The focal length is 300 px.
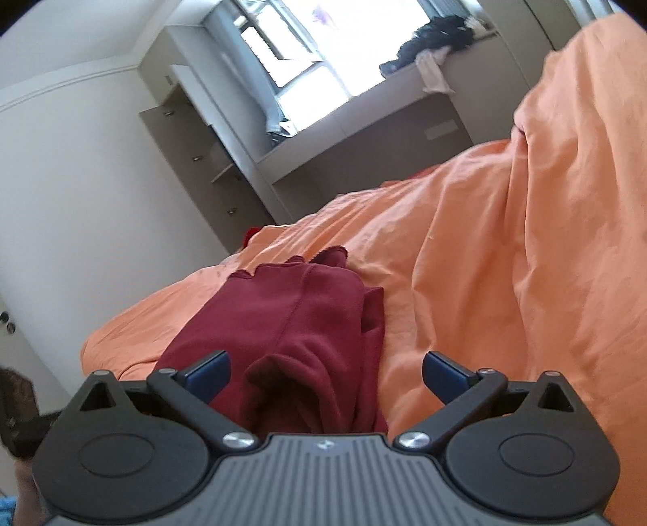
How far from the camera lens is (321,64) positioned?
6.491ft

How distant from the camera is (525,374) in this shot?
0.155 metres

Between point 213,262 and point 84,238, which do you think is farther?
point 213,262

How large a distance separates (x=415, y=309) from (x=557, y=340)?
12.3 cm

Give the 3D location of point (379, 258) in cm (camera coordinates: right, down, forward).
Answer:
(6.1, -2.7, 34.9)

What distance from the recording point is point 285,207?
2.119 metres

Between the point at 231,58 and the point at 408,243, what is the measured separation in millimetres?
2644

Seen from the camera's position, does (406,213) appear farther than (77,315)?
No

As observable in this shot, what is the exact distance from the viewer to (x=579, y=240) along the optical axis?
16.1 cm

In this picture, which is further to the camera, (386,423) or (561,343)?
(386,423)

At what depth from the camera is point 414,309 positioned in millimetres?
244

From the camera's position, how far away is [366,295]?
0.286 metres

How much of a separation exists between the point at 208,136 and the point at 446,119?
6.529 feet

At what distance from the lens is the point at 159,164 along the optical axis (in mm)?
1939

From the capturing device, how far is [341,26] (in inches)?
73.04

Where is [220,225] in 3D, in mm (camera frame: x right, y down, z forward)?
(-870, -452, 2298)

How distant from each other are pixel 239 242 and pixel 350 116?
1359mm

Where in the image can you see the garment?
(299,344)
